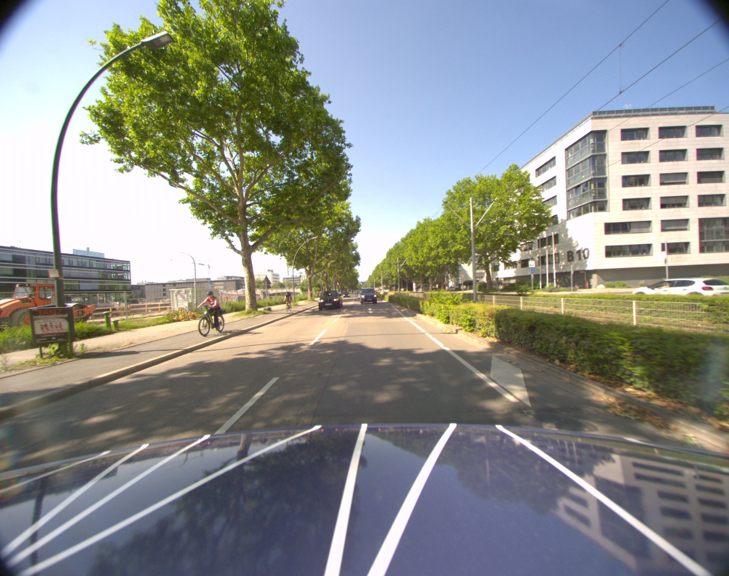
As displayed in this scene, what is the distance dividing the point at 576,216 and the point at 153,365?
174 feet

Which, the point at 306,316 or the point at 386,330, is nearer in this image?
the point at 386,330

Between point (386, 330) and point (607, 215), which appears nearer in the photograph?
point (386, 330)

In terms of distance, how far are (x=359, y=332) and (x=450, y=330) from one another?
137 inches

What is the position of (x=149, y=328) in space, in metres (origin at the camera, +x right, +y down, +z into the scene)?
(-11.09, 2.10, 13.43)

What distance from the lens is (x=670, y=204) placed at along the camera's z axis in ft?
130

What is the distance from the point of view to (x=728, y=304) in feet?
25.0

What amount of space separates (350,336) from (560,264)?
4853cm

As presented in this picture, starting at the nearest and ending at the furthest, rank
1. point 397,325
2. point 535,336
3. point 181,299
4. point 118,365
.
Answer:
point 535,336 → point 118,365 → point 397,325 → point 181,299

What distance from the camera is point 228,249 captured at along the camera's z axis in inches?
788

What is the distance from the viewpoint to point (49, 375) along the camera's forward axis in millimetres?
5896

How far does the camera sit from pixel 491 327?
280 inches

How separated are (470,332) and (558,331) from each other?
3655 millimetres

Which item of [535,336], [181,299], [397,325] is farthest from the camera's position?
[181,299]

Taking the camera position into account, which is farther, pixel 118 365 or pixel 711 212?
pixel 711 212

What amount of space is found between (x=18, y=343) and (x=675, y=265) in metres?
63.3

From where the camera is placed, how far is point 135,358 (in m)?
7.21

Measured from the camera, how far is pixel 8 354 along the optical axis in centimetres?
807

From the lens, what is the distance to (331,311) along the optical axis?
888 inches

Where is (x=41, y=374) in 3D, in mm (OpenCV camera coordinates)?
(-7308, 1961, 5894)

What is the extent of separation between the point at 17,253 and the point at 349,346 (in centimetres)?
11397

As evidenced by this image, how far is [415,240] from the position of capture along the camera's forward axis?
225ft

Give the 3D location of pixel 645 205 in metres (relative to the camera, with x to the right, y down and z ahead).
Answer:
(41.05, -12.04, 38.56)
